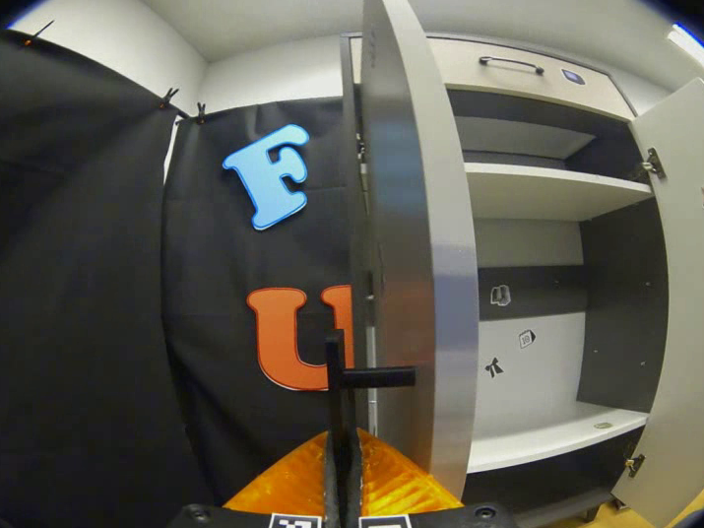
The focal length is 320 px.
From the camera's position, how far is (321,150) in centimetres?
81.5

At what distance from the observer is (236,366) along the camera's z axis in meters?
0.72

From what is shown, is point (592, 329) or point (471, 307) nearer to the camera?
point (471, 307)

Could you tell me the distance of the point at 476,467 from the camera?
321 mm

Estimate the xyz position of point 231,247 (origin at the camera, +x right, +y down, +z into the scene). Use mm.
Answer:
(-308, -52, 771)

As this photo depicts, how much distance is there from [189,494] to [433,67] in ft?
3.47

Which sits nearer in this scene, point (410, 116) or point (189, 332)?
point (410, 116)

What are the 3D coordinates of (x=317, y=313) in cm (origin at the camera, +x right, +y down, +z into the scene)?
(-8.4, 13.6, 75.2)

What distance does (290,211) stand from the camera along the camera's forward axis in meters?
0.79

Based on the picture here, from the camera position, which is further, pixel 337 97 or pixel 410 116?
pixel 337 97

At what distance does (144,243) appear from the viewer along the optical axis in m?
0.69

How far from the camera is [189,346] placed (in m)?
0.73

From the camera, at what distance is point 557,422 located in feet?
1.42

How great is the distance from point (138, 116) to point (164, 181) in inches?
10.18

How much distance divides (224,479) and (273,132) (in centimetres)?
116.5

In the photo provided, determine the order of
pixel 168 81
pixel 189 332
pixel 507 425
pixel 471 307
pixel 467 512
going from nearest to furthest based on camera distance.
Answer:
pixel 467 512 → pixel 471 307 → pixel 507 425 → pixel 189 332 → pixel 168 81

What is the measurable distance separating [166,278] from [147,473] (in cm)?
59.9

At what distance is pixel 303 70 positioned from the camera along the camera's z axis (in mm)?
1228

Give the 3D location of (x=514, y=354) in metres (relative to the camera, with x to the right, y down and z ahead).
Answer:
(0.334, 0.201, 0.558)

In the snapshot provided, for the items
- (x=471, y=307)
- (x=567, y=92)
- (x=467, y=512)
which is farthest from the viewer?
(x=567, y=92)

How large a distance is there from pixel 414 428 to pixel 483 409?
0.55m

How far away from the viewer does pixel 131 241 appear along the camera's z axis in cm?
65.0

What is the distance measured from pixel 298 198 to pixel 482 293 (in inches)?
20.25
